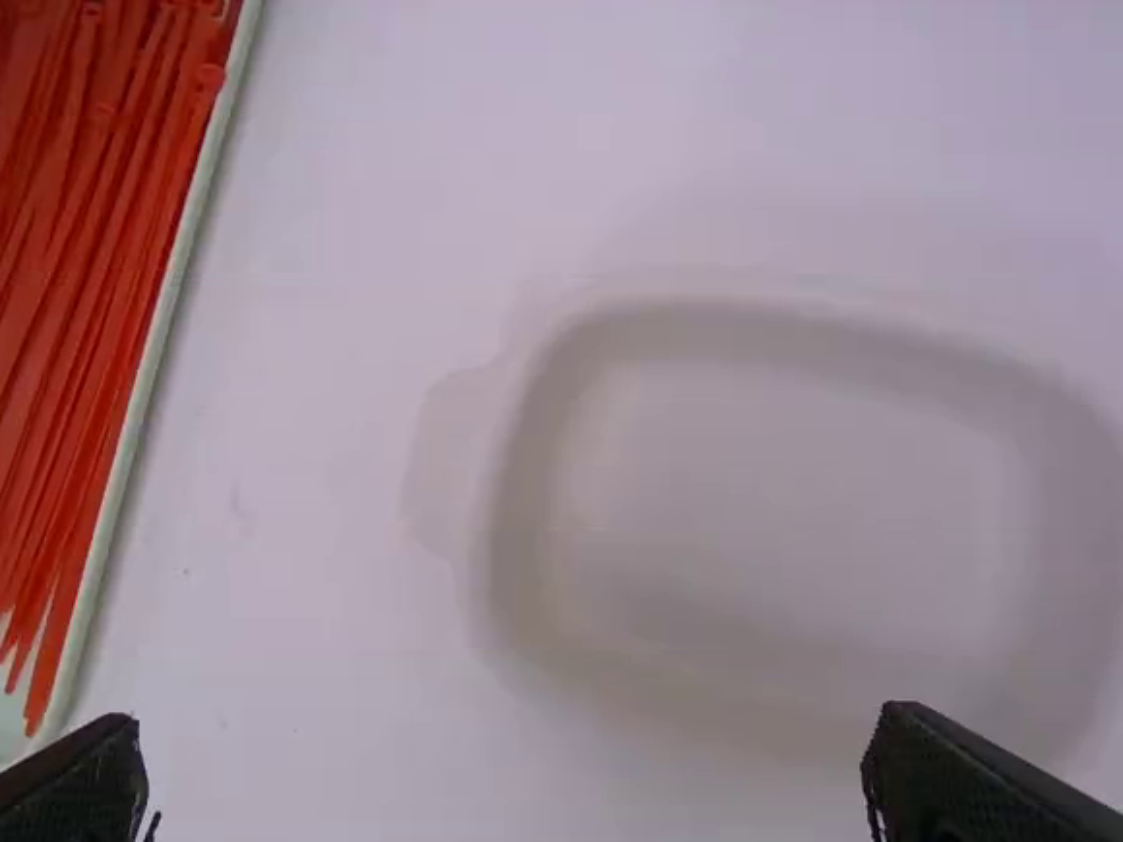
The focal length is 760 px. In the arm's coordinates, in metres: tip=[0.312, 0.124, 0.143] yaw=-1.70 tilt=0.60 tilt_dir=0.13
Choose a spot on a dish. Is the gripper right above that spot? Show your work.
Dish: pixel (796, 523)
Going straight down, the gripper lands at: (603, 635)
Error right in the picture ≈ 0.067 m
Error up in the picture ≈ 0.038 m
Picture right, in the arm's axes = (cos(yaw), sin(yaw)) = (cos(-1.70), sin(-1.70)) = (-0.129, -0.992)
Picture up, in the arm's axes = (-sin(yaw), cos(yaw)) = (0.992, -0.129)
Move = error right × picture right + error up × picture up = 0.067 × (-0.129, -0.992) + 0.038 × (0.992, -0.129) = (0.029, -0.071) m
Target = tip + move = (0.312, 0.124) + (0.029, -0.071) = (0.341, 0.053) m
Distance to move = √(0.029² + (-0.071)²) = 0.077 m
Lined up (within 0.02 m)? 0.077 ≥ 0.02, so no
